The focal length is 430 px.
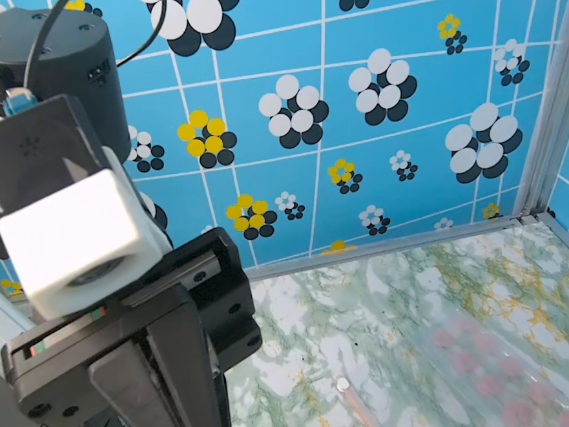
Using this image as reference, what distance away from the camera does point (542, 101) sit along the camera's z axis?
0.73 m

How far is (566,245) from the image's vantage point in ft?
2.54

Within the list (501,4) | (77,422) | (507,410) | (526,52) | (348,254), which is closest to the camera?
(77,422)

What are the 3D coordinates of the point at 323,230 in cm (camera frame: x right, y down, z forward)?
(7.1, 3.1, 81.0)

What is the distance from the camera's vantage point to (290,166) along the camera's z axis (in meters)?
0.72

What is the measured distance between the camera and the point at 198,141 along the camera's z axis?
0.67 meters

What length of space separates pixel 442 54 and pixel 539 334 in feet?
1.30

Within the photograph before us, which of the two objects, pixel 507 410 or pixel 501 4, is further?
pixel 501 4

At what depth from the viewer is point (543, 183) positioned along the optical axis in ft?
2.63

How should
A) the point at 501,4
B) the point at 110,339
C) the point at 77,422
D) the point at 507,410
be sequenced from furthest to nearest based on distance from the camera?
the point at 501,4 > the point at 507,410 > the point at 77,422 > the point at 110,339

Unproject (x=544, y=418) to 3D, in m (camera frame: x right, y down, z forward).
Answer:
(0.312, 0.233, 0.546)

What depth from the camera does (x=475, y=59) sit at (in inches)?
26.59

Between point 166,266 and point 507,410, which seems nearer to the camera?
point 166,266

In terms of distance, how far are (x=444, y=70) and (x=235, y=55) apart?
0.31 m

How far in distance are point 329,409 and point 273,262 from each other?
0.967ft

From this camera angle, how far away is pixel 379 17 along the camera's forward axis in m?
0.61

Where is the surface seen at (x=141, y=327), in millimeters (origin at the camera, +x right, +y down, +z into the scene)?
(-55, 41, 161)

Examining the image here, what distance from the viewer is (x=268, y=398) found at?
1.912ft

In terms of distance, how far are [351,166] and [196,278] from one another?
583 mm

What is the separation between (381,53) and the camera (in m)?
0.64

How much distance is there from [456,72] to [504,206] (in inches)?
11.30

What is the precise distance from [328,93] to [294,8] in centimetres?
12.8

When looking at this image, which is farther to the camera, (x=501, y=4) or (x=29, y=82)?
(x=501, y=4)
